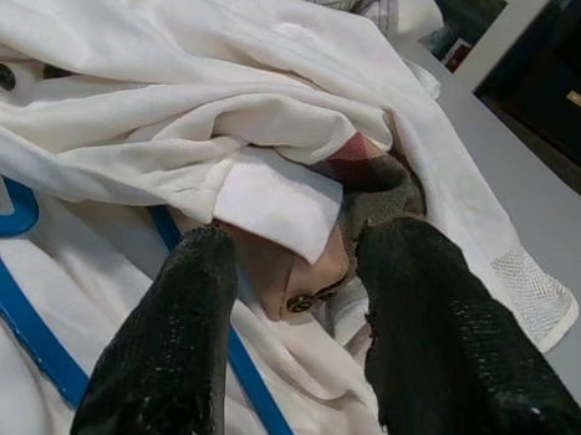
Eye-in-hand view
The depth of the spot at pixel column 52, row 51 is 176mm.
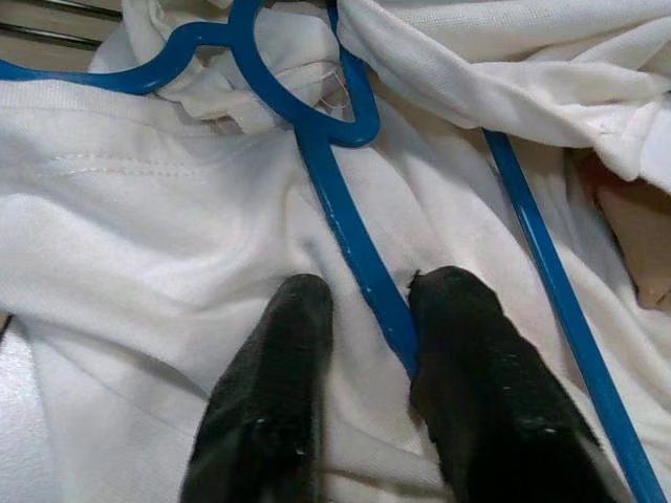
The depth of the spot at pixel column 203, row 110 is 115mm.
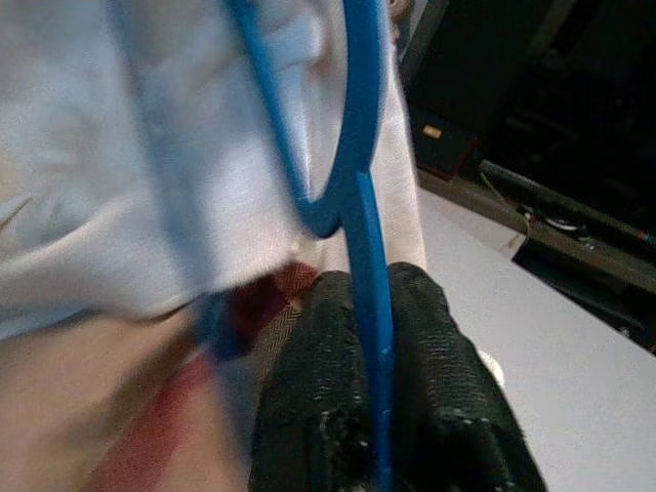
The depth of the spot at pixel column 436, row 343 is 66mm.
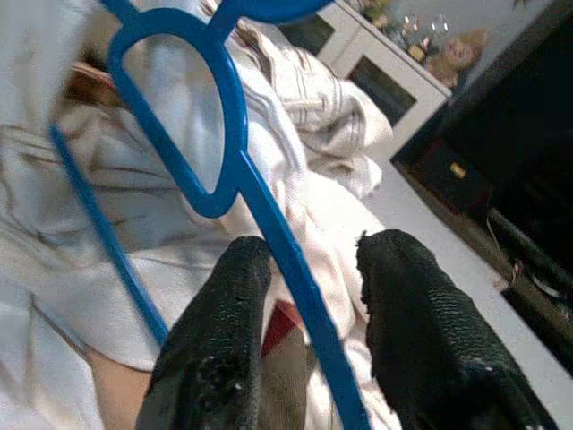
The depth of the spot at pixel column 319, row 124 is 404mm.
